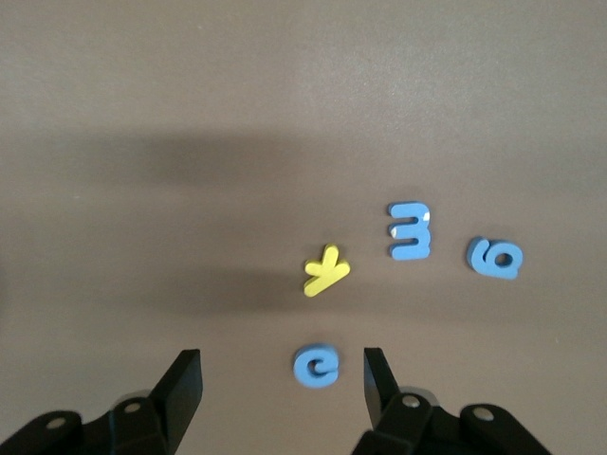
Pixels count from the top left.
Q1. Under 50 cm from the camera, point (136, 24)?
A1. yes

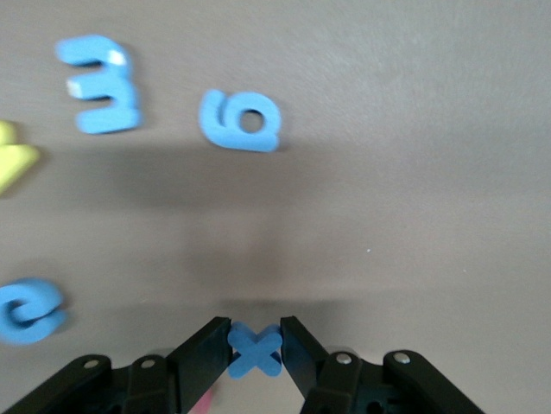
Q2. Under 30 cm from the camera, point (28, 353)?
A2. yes

